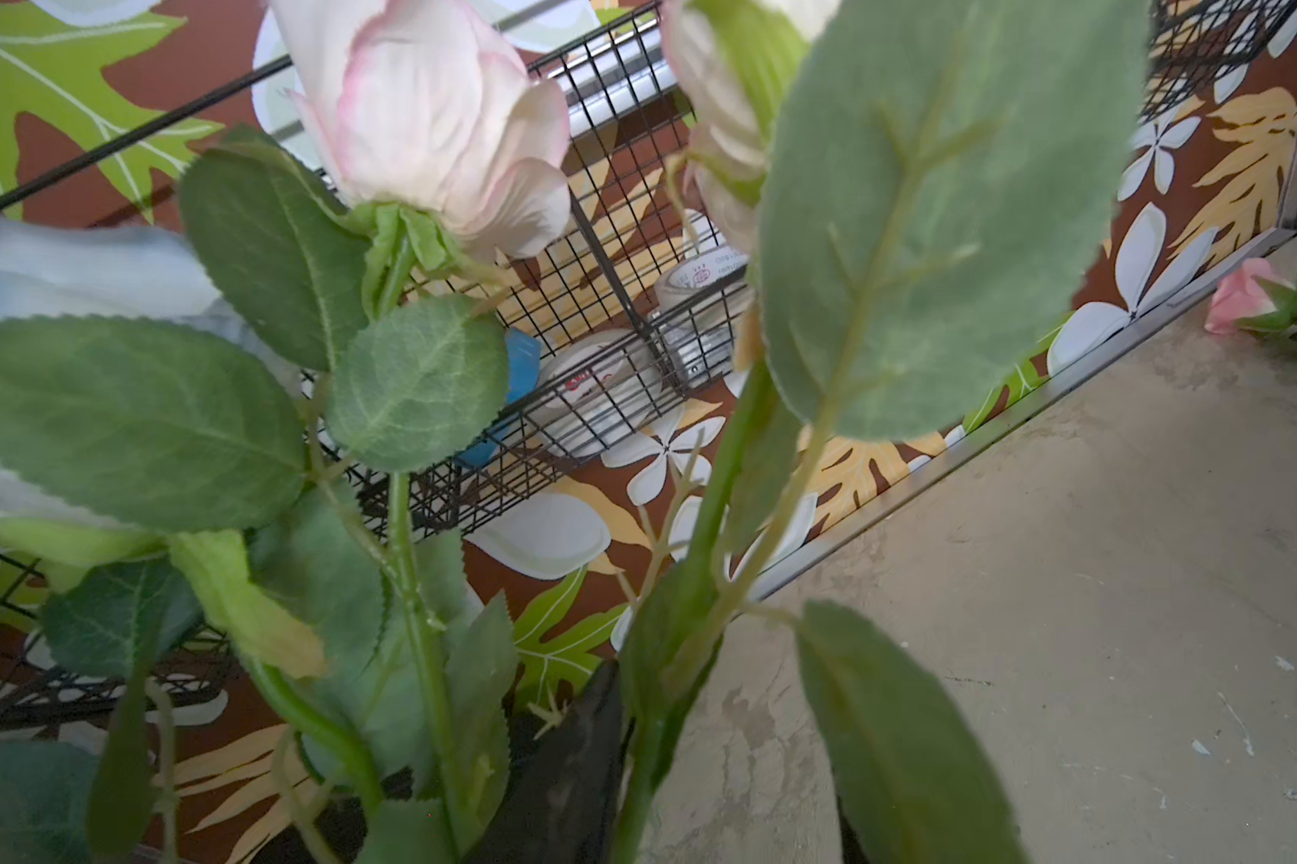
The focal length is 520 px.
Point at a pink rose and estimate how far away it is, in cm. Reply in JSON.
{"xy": [436, 131], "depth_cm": 12.7}
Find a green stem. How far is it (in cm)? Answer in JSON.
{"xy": [339, 741], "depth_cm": 11.4}
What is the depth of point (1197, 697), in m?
0.302
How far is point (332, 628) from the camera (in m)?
0.113
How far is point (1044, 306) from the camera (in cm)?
5.5
